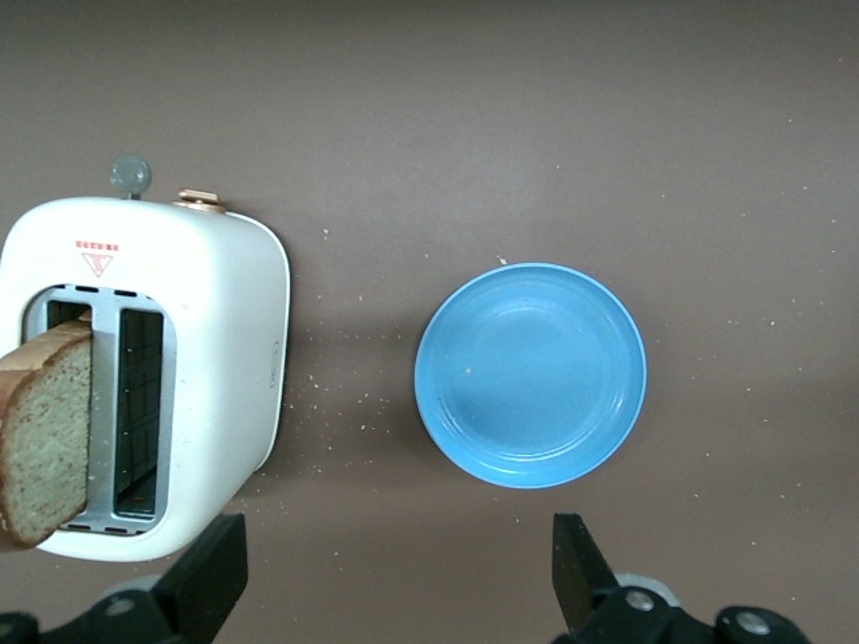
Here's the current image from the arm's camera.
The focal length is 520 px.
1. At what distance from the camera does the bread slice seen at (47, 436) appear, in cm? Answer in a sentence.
Its depth is about 26.9 centimetres.
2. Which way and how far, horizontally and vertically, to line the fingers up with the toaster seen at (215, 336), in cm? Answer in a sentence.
Correction is 11.9 centimetres to the left and 4.5 centimetres up.
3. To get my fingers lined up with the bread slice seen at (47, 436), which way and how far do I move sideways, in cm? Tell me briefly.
19.2 centimetres to the left, roughly.
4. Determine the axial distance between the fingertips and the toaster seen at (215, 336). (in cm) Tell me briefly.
Close to 14.6 centimetres.
